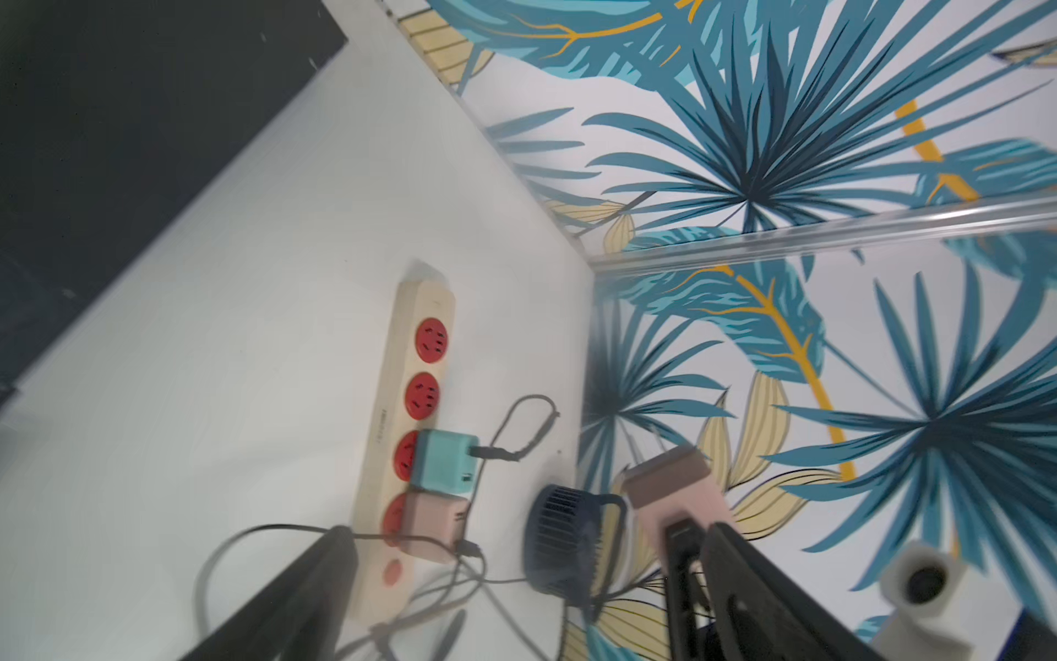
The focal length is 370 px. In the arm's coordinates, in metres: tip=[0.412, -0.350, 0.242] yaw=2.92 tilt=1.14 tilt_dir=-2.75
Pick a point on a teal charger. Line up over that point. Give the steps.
Teal charger: pixel (446, 466)
Spot straight below the gripper: (181, 445)
Offset right in the picture ≈ 0.135 m
Offset up in the picture ≈ -0.033 m
Picture right, in the arm's axes = (cos(yaw), sin(yaw)) = (cos(2.92), sin(2.92)) = (-0.976, 0.220)
Picture up, in the arm's axes = (-sin(yaw), cos(yaw)) = (-0.220, -0.976)
Move = offset right * picture right + offset up * picture up = 0.135 * (-0.976, 0.220) + (-0.033) * (-0.220, -0.976) = (-0.125, 0.062) m
Goal = tip + move = (0.412, -0.350) + (-0.125, 0.062) = (0.287, -0.288) m
Distance to move = sqrt((-0.125)^2 + 0.062^2) = 0.140 m
Lined up to begin with (within 0.02 m)? 0.140 >= 0.02, so no
